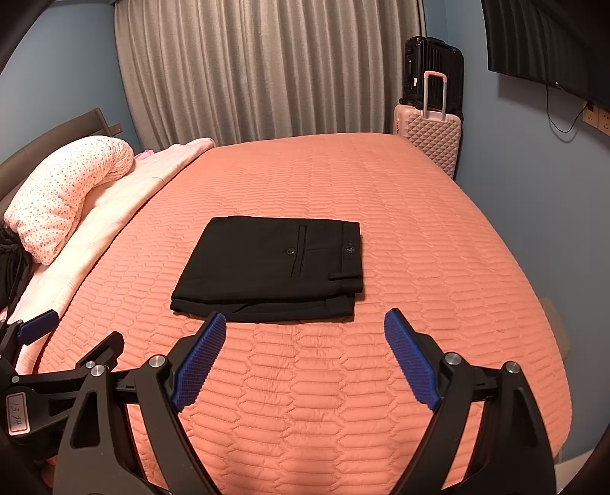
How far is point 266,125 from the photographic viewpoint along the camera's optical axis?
1597mm

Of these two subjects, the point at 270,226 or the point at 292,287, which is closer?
the point at 292,287

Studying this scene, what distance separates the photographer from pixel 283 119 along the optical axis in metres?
1.558

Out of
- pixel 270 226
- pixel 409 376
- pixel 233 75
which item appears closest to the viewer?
pixel 409 376

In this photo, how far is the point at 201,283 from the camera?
0.401m

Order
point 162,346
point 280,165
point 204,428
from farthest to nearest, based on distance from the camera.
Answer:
point 280,165 → point 162,346 → point 204,428

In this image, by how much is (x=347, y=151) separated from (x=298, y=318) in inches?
32.59

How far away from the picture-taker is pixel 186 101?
1.490 metres

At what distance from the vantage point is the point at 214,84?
1.405 m

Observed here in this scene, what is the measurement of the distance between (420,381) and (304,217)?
0.531m

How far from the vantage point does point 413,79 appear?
107.4 centimetres

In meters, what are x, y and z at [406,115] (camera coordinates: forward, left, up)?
(1.195, -0.641, 0.857)

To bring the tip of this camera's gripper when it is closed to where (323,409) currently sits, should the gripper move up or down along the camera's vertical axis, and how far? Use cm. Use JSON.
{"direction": "down", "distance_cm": 17.4}

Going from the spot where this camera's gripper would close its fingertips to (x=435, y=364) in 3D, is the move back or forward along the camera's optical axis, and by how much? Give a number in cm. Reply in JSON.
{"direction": "back", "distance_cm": 5.1}

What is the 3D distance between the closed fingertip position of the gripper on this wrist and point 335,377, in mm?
220

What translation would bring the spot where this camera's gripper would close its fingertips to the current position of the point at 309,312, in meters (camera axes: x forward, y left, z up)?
(0.236, -0.005, -0.061)

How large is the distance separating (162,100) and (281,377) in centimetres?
225.9

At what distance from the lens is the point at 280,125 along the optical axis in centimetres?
159.1

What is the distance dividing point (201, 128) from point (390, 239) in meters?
1.877

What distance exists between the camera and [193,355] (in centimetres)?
8.7

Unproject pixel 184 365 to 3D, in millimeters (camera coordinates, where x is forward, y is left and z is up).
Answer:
(79, 50, -47)

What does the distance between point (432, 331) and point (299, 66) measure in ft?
5.858

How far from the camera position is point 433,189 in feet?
2.200

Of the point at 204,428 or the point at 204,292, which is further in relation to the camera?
the point at 204,292

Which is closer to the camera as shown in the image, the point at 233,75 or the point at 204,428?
the point at 204,428

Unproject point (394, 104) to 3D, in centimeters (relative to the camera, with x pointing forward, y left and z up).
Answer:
(141.0, -66.4, 109.9)

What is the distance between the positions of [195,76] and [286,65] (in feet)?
2.482
